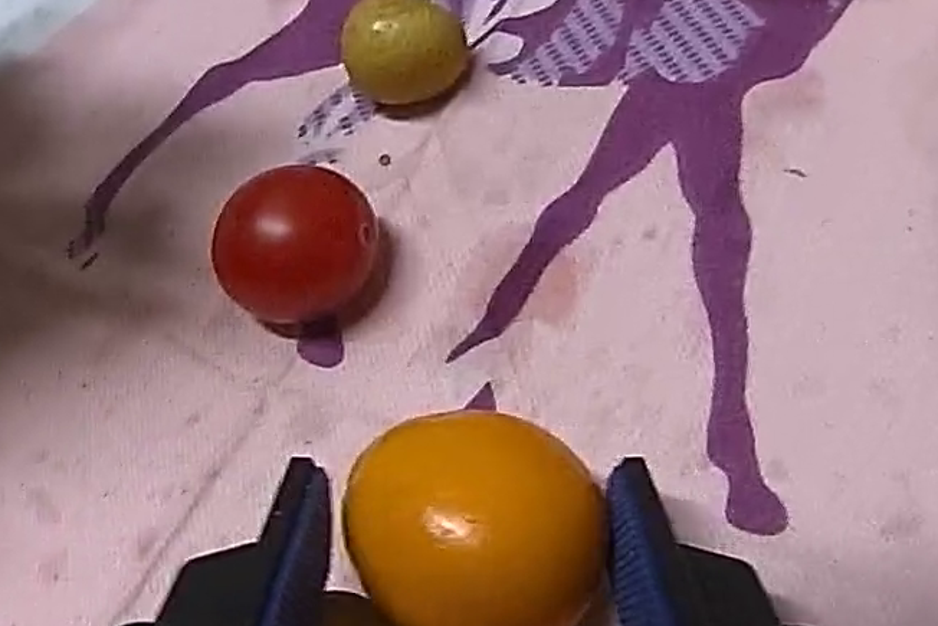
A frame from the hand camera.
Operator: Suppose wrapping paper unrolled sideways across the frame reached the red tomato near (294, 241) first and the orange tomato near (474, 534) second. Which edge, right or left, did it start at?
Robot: left
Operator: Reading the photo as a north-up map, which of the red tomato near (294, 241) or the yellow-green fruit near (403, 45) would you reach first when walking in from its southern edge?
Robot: the red tomato
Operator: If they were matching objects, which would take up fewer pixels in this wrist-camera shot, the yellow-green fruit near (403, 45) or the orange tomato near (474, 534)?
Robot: the yellow-green fruit
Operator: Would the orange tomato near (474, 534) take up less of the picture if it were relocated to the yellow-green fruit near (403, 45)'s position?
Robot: yes
